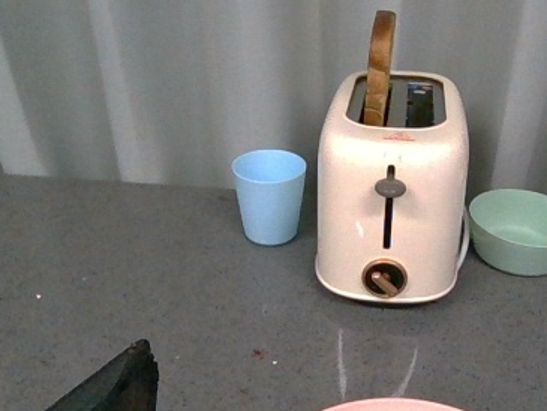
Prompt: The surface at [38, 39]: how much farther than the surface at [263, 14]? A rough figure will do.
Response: The surface at [38, 39] is 104 millimetres farther back.

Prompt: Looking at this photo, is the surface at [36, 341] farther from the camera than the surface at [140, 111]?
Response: No.

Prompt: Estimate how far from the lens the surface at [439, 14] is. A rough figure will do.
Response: Roughly 653 millimetres from the viewpoint.

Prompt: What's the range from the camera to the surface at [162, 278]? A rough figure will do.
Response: 618 millimetres.

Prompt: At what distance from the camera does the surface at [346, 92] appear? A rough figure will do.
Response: The depth is 581 millimetres.

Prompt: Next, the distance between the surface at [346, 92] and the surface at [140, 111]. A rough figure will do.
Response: Close to 286 millimetres.

